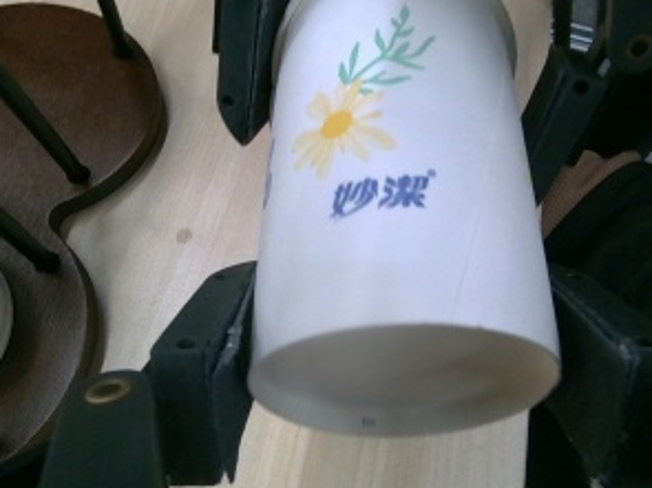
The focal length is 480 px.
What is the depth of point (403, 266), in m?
0.068
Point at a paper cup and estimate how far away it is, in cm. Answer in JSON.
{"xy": [407, 338], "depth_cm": 7.0}
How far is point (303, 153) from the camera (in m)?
0.083
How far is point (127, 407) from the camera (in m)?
0.064
